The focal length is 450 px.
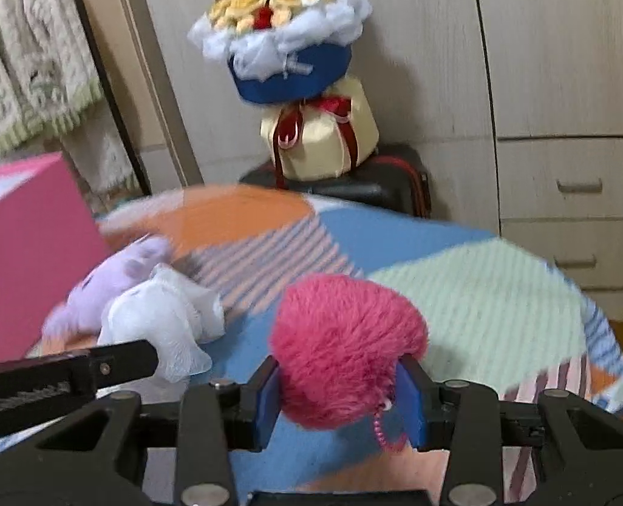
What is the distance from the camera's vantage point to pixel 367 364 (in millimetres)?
138

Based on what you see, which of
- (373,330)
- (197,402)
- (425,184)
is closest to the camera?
(197,402)

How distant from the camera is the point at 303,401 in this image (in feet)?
0.448

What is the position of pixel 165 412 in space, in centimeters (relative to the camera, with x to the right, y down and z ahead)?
(-3.2, 3.4, 9.1)

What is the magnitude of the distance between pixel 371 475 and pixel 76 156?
134.5 cm

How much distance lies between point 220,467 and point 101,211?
1.305 meters

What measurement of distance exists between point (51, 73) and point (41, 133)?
174 millimetres

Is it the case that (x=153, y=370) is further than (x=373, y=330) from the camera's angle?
Yes

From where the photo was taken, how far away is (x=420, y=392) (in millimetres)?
105

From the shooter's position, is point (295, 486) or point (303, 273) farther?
point (303, 273)

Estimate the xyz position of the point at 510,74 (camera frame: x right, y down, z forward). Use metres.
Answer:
(0.372, -0.342, 0.751)

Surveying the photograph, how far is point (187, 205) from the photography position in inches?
18.64

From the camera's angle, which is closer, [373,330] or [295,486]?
[373,330]

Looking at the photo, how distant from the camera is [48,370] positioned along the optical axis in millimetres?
119

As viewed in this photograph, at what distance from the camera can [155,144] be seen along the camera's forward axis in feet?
4.195

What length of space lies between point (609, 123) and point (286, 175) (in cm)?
64.1

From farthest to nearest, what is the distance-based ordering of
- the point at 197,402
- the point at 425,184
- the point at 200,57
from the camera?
the point at 200,57, the point at 425,184, the point at 197,402

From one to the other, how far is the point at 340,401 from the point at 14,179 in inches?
16.87

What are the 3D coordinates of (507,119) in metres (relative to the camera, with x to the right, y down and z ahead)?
(0.380, -0.264, 0.803)

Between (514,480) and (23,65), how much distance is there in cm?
129.5

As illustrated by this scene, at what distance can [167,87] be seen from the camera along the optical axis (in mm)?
1208

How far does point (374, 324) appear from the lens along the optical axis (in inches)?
5.64

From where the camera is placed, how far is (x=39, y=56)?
98.2cm
